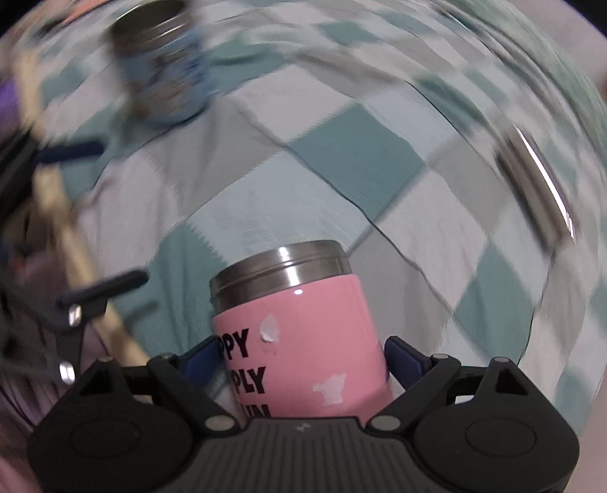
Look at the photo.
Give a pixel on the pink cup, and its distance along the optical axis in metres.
[304, 334], 0.102 metres
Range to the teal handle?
can't see any teal handle
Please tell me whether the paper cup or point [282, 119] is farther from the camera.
not in frame
